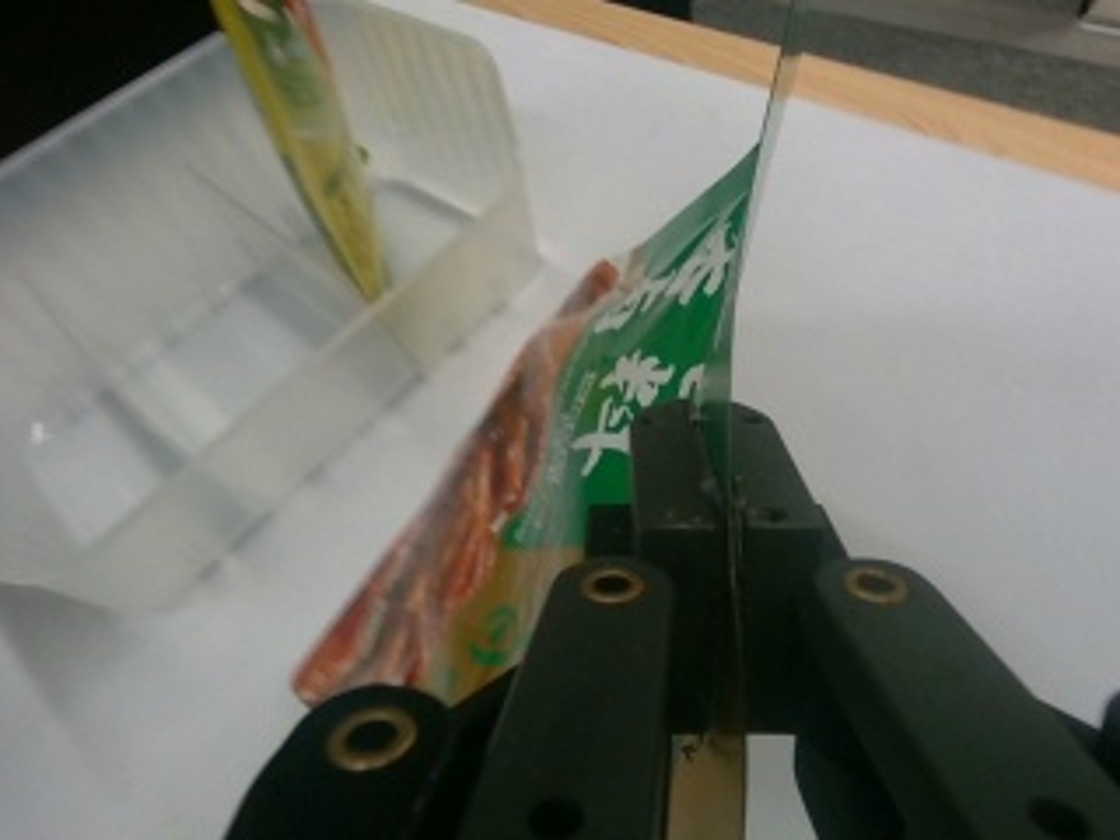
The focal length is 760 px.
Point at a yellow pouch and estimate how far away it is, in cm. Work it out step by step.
Location: (309, 141)
Opposite edges: (281, 156), (348, 125)
Size in the image = √((348 - 281)² + (156 - 125)²) = 74 px
Real size ≈ 2.4 cm
Distance = focal length × real size / size in the image = 760 × 2.4 / 74 = 24.6 cm
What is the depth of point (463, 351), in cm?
31.6
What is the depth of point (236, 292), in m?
0.361
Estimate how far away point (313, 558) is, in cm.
27.1
